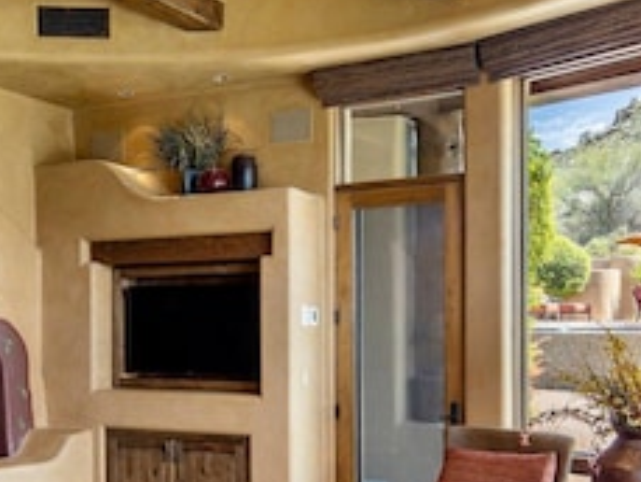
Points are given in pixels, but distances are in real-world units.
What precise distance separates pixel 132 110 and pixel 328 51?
1699mm

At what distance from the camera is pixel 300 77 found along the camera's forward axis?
564 centimetres

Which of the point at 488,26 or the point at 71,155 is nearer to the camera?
the point at 488,26

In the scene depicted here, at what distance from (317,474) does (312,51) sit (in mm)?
2552

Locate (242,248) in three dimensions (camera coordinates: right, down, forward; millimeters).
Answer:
(-493, 60, 5387)

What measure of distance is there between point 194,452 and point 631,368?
2.94m

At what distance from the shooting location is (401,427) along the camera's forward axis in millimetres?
5248

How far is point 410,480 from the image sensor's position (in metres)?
5.16

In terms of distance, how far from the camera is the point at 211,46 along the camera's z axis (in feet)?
17.5

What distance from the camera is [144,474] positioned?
18.1 ft

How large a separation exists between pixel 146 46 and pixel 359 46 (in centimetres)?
129

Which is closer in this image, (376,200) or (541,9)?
(541,9)

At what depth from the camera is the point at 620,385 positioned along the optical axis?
3.42m

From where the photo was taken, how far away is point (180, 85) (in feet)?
19.1

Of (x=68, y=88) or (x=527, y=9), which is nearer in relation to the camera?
(x=527, y=9)

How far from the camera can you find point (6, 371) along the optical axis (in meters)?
5.63

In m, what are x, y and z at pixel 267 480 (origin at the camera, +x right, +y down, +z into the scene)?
(-0.33, 1.46, 5.11)

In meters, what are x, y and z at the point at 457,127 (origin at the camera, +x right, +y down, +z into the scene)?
(0.80, -0.65, 5.23)

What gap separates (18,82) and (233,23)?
1.53 meters

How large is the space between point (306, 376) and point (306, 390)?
9cm

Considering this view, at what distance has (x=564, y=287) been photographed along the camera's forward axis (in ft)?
15.5
